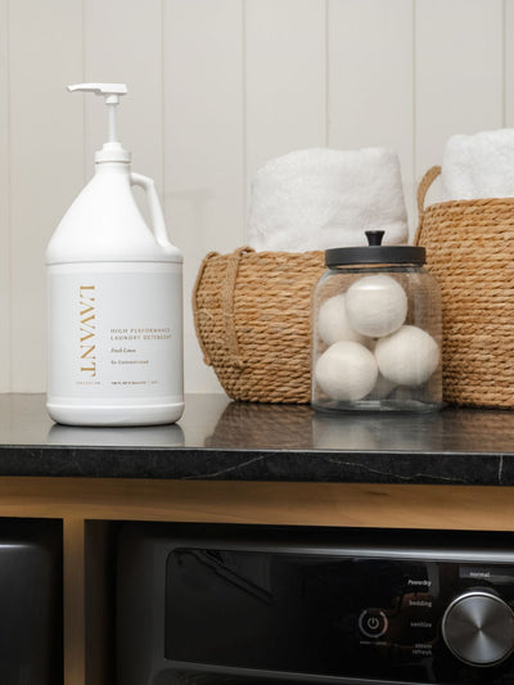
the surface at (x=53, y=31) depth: 197.6 cm.
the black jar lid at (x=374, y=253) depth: 151.7 cm.
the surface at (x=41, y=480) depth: 128.2 cm.
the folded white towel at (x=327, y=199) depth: 166.7 cm.
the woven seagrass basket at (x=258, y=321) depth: 165.8 cm.
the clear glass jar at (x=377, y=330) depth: 152.4 cm.
